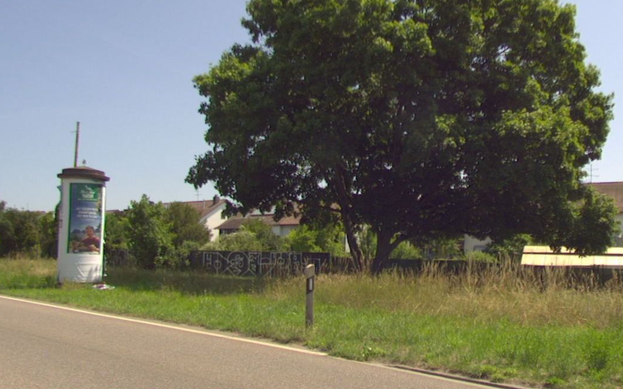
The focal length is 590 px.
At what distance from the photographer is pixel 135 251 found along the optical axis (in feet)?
131

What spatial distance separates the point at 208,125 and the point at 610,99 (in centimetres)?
1858

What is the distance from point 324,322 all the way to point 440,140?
33.3 ft

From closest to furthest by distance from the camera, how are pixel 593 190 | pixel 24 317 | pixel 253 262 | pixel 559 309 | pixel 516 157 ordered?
1. pixel 559 309
2. pixel 24 317
3. pixel 516 157
4. pixel 593 190
5. pixel 253 262

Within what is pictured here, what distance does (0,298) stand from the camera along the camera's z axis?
1886cm

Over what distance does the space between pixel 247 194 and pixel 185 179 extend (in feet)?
9.23

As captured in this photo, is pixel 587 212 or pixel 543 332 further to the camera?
pixel 587 212

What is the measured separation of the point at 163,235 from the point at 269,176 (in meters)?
17.5

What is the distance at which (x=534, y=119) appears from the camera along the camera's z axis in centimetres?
1920

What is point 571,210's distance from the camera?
26.0m

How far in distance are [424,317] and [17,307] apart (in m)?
10.5

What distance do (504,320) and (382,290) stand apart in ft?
14.7

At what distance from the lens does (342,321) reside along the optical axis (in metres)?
10.3

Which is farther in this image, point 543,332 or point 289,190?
point 289,190

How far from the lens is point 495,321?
10.4 m

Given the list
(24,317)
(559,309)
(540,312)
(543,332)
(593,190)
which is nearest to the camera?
(543,332)

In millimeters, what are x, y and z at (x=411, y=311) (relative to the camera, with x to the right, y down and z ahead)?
(2137, 2411, 12326)

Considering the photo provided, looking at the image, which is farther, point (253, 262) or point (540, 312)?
point (253, 262)

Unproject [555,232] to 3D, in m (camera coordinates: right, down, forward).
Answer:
(12.14, 1.79, 28.25)

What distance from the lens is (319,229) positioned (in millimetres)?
35323

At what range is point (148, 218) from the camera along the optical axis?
40186 millimetres

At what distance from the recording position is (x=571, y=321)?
10.1 metres

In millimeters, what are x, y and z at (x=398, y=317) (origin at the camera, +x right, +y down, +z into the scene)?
(1735, 2379, 11507)
